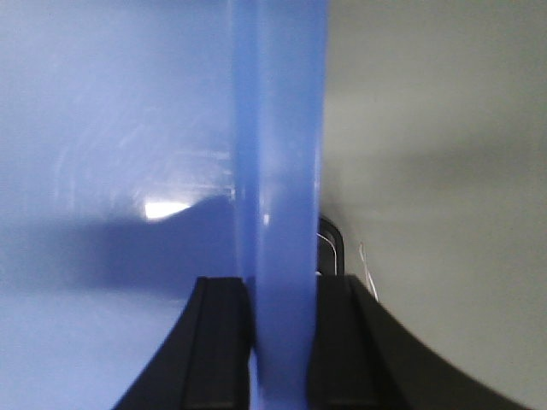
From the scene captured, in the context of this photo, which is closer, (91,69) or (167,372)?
(167,372)

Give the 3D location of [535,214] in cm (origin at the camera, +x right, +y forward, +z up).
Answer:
(58.0, 94.1, -5.3)

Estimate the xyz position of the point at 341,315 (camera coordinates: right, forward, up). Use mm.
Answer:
(15, 95, -28)

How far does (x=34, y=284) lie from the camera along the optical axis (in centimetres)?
16.2

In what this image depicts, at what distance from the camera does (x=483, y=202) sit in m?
0.940

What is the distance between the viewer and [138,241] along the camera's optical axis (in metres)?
0.160

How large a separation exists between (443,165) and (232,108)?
0.881 m

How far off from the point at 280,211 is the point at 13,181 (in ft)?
0.363

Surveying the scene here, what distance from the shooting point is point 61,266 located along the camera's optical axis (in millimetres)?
162

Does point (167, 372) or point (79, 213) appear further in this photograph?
point (79, 213)

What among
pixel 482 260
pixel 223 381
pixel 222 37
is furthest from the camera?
pixel 482 260

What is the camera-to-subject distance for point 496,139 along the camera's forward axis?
927 millimetres

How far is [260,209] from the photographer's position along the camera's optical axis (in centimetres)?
9.7

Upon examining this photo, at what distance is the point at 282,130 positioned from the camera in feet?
0.292

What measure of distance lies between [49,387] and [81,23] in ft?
0.449

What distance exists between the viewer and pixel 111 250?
0.160 metres

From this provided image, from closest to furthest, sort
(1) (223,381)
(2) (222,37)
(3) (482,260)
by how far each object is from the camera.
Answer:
(1) (223,381), (2) (222,37), (3) (482,260)

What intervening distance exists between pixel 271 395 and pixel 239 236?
0.218 ft

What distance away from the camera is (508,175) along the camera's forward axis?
3.065 feet

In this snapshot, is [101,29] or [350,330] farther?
[101,29]

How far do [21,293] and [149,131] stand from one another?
80mm

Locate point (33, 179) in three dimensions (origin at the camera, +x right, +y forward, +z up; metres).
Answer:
(-0.086, 0.154, 0.004)
